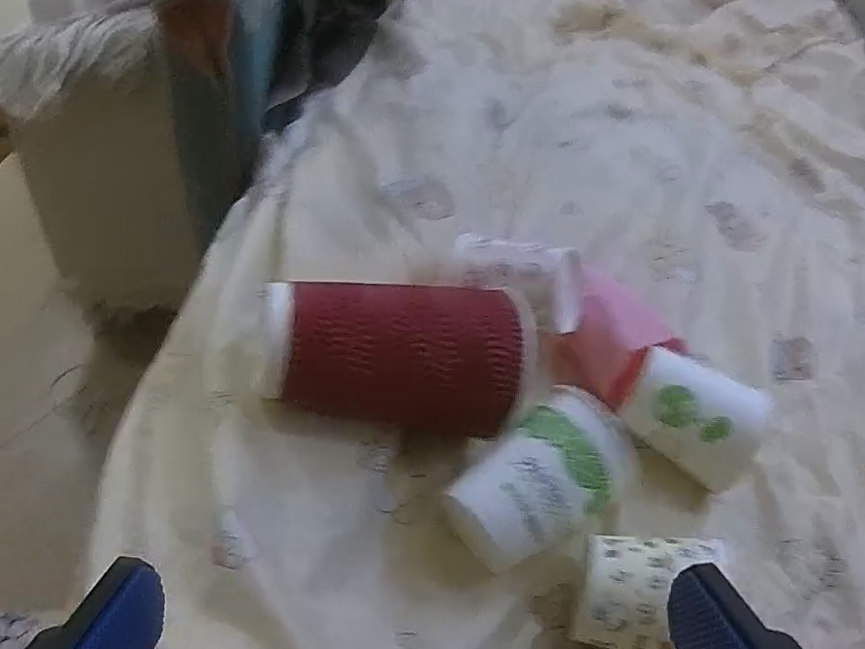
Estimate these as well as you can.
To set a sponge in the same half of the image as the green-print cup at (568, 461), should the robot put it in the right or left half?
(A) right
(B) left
A
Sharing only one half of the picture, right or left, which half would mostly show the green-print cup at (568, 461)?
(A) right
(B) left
A
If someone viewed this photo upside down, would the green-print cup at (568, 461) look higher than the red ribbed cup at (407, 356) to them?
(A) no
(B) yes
B
